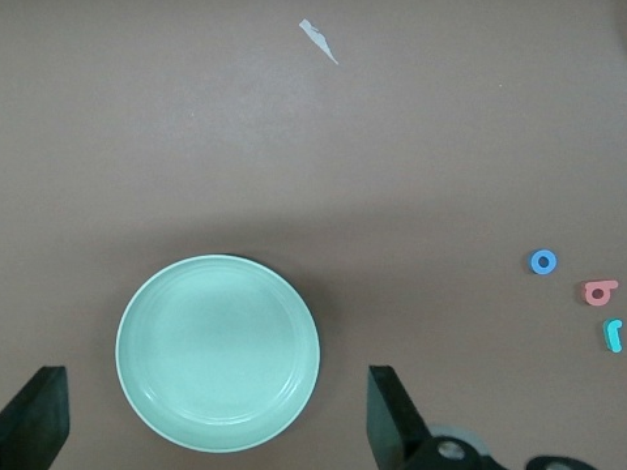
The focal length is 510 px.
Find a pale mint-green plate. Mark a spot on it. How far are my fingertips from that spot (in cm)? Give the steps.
Where the fingertips would meet: pixel (219, 377), depth ≈ 16.4 cm
Pale mint-green plate: pixel (218, 344), depth ≈ 51.1 cm
Forward = object depth - fingertip depth = 51.1 - 16.4 = 34.7 cm
Right of the fingertips ≈ -2.2 cm
Down from the fingertips ≈ 9.8 cm
Total distance = √(forward² + right² + down²) = √(34.7² + (-2.2)² + 9.8²) = 36.1 cm
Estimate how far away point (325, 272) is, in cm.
50.8
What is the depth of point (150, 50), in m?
0.50
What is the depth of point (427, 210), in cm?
50.2
